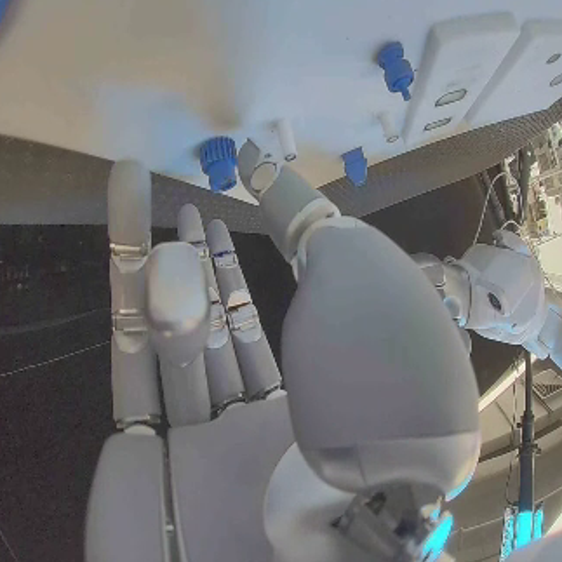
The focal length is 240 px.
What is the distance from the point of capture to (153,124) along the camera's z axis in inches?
3.60

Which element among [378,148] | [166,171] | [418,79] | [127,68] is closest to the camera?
[127,68]

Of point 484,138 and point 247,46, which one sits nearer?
point 247,46

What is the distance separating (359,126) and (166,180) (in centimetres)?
14.3

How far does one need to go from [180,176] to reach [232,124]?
5.4 centimetres

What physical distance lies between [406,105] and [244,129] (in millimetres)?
114

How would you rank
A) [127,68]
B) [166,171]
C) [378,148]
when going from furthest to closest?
[378,148] → [166,171] → [127,68]

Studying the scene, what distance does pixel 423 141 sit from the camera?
0.192 metres

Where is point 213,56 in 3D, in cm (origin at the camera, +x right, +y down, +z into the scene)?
(-2.6, -6.6, 6.9)

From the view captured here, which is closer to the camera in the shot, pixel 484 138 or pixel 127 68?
pixel 127 68

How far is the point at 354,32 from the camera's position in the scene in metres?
0.071

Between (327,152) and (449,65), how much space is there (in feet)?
0.370

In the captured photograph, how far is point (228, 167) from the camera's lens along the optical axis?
0.124m

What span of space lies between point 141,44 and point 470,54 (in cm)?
15.1

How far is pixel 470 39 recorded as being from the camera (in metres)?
0.064

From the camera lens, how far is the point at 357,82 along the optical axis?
10.4 cm

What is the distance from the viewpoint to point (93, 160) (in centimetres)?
9.4

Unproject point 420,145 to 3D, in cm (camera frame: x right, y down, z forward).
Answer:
(15.4, -11.9, 21.3)

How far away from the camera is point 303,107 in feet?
0.381

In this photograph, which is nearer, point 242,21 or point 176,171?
point 242,21

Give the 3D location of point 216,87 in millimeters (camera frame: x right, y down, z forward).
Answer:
(-29, -66, 85)

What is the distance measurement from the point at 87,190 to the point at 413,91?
8.48 inches

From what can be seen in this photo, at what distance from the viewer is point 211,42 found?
63mm
